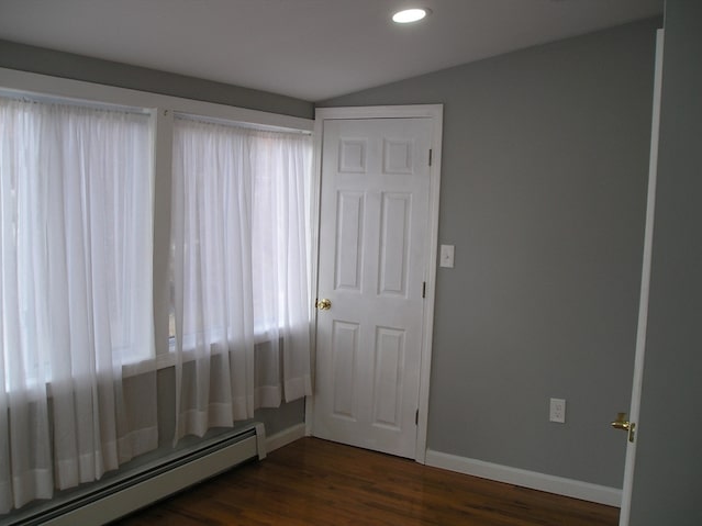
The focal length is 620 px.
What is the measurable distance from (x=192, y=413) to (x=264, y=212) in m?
1.18

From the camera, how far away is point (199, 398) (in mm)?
3187

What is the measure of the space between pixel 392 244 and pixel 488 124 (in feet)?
2.88

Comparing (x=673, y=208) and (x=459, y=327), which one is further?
(x=459, y=327)

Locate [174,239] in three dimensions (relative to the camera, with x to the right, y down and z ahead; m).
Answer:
(-0.87, -0.11, 3.05)

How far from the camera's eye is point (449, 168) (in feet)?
11.7

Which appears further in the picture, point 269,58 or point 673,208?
point 269,58

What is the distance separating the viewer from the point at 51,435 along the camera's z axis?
2542mm

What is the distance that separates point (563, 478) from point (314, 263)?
1.91 metres

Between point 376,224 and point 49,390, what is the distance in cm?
199

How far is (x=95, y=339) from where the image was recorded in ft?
8.83

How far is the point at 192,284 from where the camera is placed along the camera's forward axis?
3148mm

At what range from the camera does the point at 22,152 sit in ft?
7.91

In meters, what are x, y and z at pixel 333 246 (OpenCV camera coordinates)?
(-0.11, -0.10, 3.88)

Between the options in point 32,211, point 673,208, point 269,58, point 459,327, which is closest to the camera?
point 673,208

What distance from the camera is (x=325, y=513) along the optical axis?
310 centimetres

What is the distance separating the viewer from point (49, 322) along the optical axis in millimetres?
2513

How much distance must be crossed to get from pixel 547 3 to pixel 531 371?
189cm

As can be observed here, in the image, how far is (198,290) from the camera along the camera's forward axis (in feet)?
10.4

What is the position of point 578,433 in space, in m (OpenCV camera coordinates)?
(1.23, 0.92, 3.34)

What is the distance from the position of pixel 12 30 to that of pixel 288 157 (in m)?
1.69

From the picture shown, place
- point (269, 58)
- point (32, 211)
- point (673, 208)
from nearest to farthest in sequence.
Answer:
point (673, 208), point (32, 211), point (269, 58)

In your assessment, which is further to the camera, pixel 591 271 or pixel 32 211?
pixel 591 271
